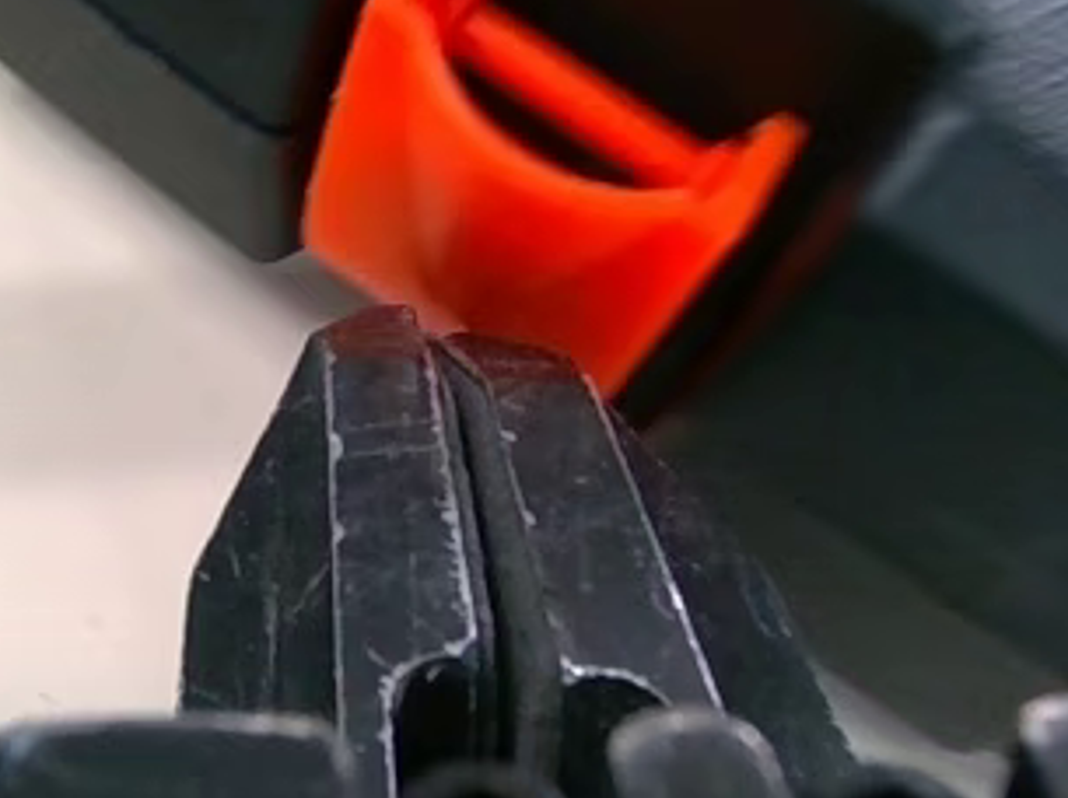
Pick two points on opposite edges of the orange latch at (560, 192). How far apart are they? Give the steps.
Physical span ≈ 2.7 cm
Edges: (348, 55), (707, 287)
Span in pixels = sqrt((707 - 348)^2 + (287 - 55)^2) = 427 px
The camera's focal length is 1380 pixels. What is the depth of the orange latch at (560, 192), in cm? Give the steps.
Distance = focal length * physical span / span in pixels = 1380 * 2.7 / 427 = 8.7 cm
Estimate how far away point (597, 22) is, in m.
0.09
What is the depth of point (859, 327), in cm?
8.5
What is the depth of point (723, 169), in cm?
8.4
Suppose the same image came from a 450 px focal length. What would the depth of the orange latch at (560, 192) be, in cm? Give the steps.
Distance = focal length * physical span / span in pixels = 450 * 2.7 / 427 = 2.8 cm
